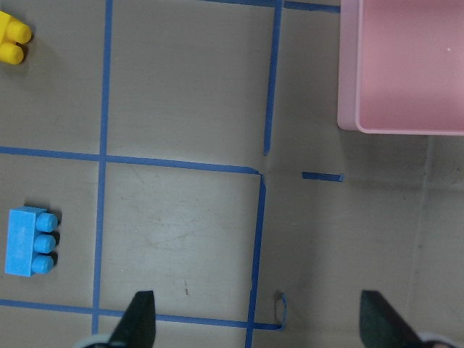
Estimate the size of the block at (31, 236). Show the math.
Real size ≈ 10.0 cm
Opposite edges: (27, 276), (34, 207)
Apparent size = sqrt((34 - 27)^2 + (276 - 207)^2) = 69 px
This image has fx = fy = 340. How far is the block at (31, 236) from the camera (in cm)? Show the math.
Depth = focal length * real size / apparent size = 340 * 10.0 / 69 = 49.3 cm
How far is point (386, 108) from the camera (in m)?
0.486
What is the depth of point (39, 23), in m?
0.481
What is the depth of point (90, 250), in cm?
51.3
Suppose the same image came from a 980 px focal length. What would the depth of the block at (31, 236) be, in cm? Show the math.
Depth = focal length * real size / apparent size = 980 * 10.0 / 69 = 142.0 cm
